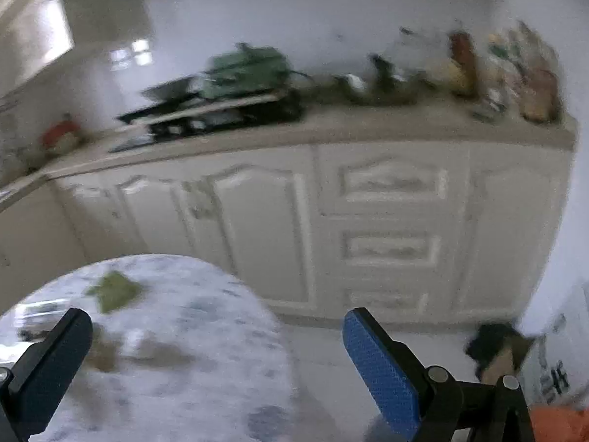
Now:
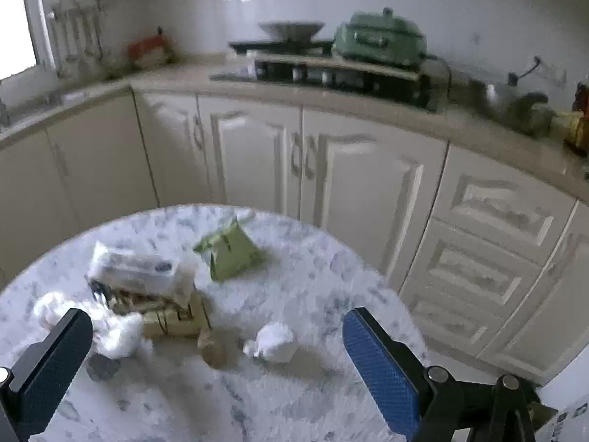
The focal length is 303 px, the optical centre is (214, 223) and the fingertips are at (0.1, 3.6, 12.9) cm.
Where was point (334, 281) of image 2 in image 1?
[195, 290]
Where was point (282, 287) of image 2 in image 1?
[154, 306]
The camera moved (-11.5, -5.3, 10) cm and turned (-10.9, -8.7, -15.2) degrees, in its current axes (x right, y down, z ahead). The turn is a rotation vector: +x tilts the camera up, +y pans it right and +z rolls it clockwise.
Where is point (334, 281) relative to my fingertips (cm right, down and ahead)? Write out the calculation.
Same point in image 1: (195, 290)
Lens distortion: too large to triangulate
Estimated depth ≈ 32.2 cm
Right of the camera ≈ 13.8 cm
Down from the camera ≈ 6.6 cm
Offset = (right, down, depth) - fingertips = (13.8, 6.6, 32.2) - (0.1, 3.6, 12.9) = (13.7, 3.0, 19.3) cm
Between the fingers? no
